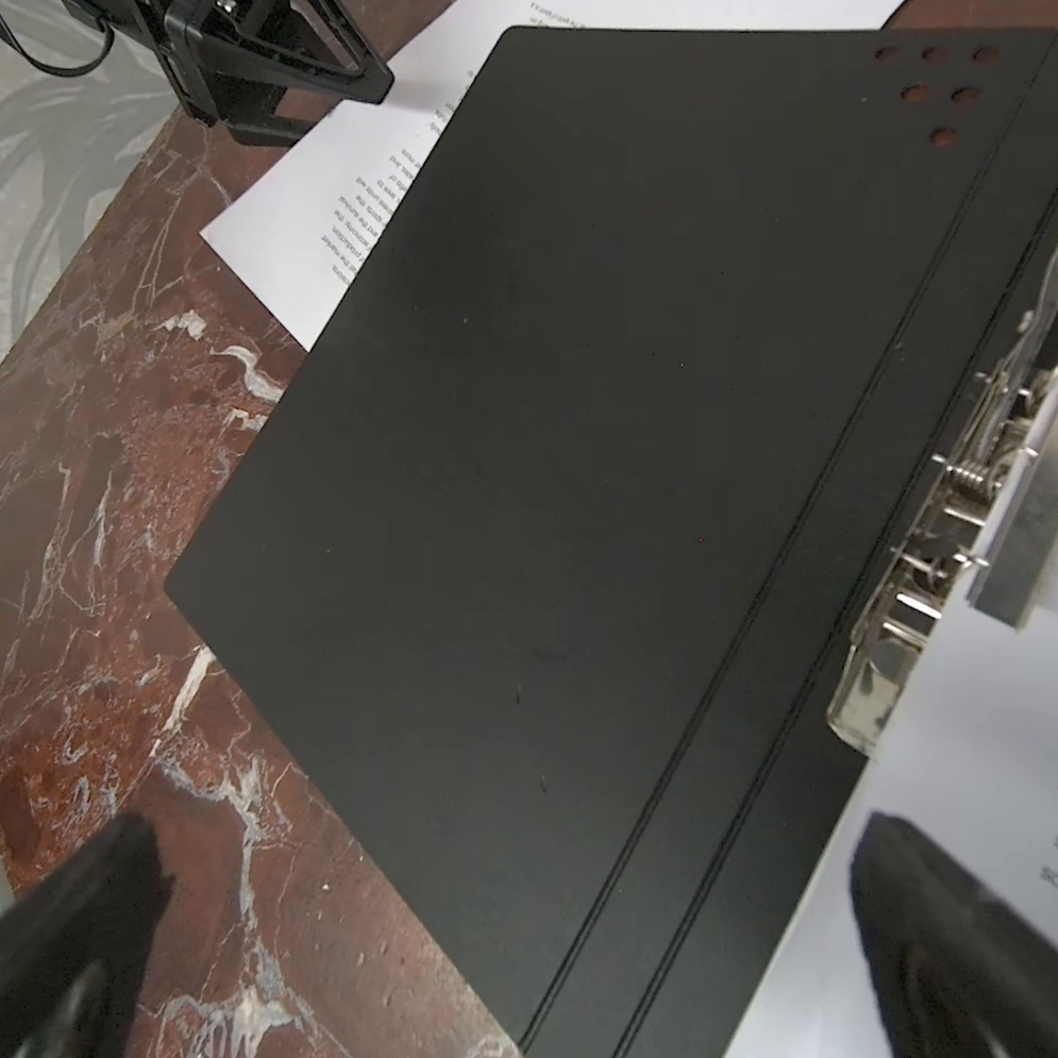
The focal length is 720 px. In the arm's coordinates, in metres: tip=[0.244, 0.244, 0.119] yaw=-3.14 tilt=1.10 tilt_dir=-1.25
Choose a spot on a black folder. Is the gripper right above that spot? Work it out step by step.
Black folder: pixel (527, 572)
Going straight down, the gripper lands at: (719, 873)
Gap right in the picture ≈ -0.049 m
Gap up in the picture ≈ 0.080 m
Picture right, in the arm's axes = (cos(yaw), sin(yaw)) = (cos(-3.14), sin(-3.14)) = (-1.000, -0.002)
Picture up, in the arm's axes = (-sin(yaw), cos(yaw)) = (0.002, -1.000)
Move = gap right × picture right + gap up × picture up = -0.049 × (-1.000, -0.002) + 0.080 × (0.002, -1.000) = (0.049, -0.080) m
Target = tip + move = (0.244, 0.244) + (0.049, -0.080) = (0.293, 0.164) m
Length of the move = √(0.049² + (-0.080)²) = 0.094 m
Lined up (within 0.02 m)? 0.094 ≥ 0.02, so no
